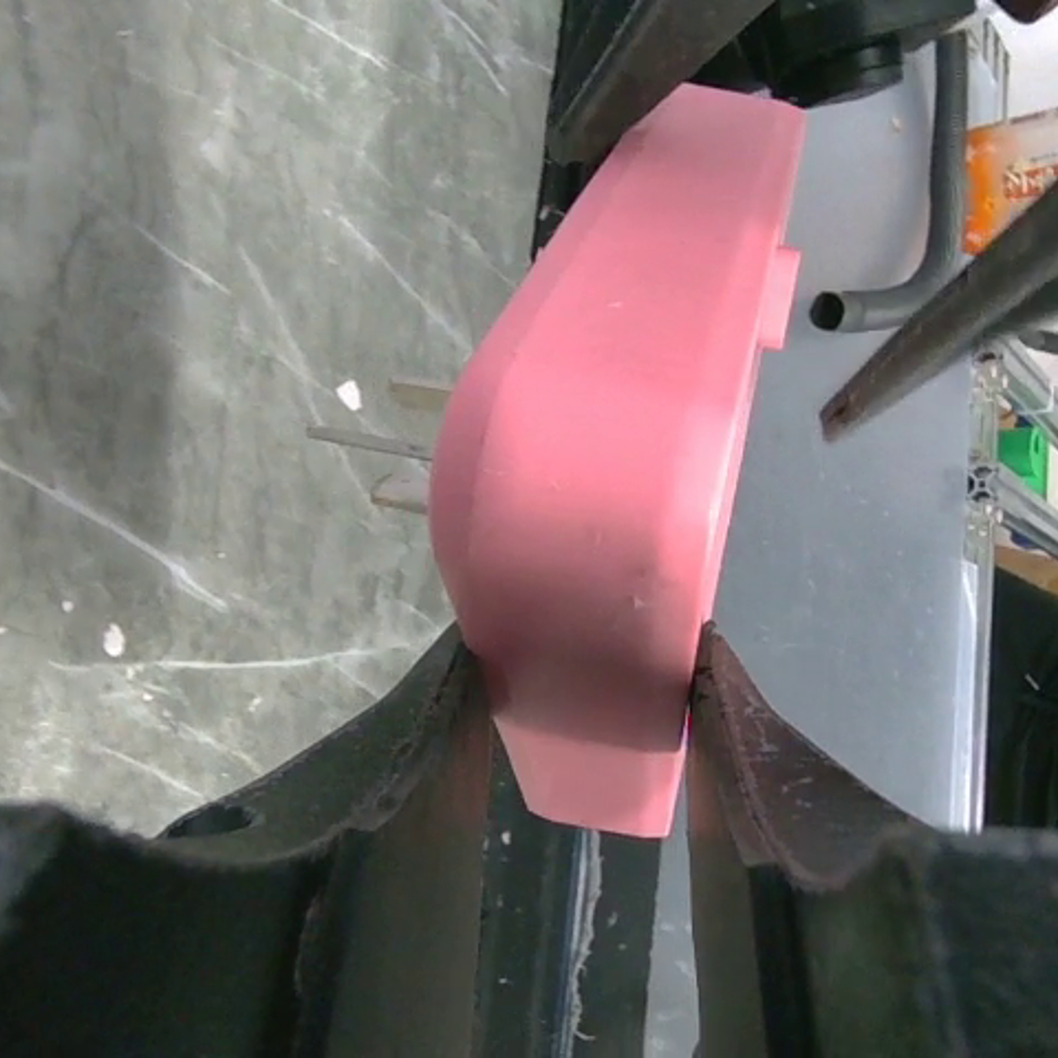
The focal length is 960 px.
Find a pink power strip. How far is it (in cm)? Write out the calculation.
Pixel: (596, 413)
Endpoints: (447, 410), (734, 477)
Size in pixels = sqrt((734 - 447)**2 + (477 - 410)**2) = 295 px
Actual size ~ 3.0 cm
Distance = focal length * actual size / size in pixels = 960 * 3.0 / 295 = 9.8 cm
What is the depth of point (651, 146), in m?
0.15
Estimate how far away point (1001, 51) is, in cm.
83.3
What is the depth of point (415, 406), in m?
0.34
